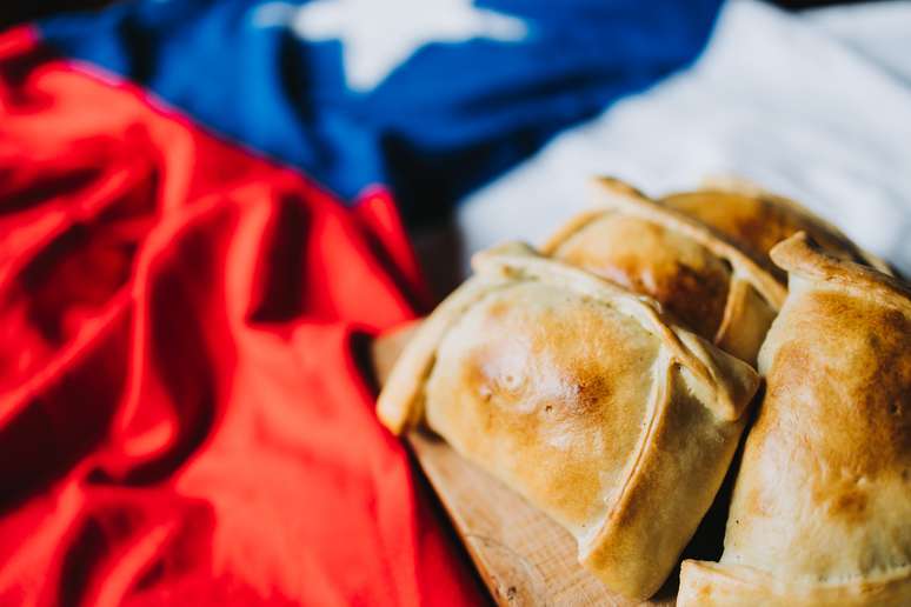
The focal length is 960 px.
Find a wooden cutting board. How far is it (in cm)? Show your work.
Pixel: (505, 524)
Edge pixels: (373, 345), (578, 604)
Span in the image = sqrt((578 - 373)**2 + (604 - 345)**2) = 330 px
Physical span ~ 13.5 cm
Distance from the camera = focal length * physical span / span in the image = 960 * 13.5 / 330 = 39.3 cm
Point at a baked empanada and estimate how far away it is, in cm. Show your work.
Pixel: (579, 407)
Edge pixels: (438, 308), (710, 502)
Span in the image = sqrt((710 - 438)**2 + (502 - 308)**2) = 334 px
Physical span ~ 12.3 cm
Distance from the camera = focal length * physical span / span in the image = 960 * 12.3 / 334 = 35.4 cm
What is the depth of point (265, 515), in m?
0.434
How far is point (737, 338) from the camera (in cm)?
36.9
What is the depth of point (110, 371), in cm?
48.9
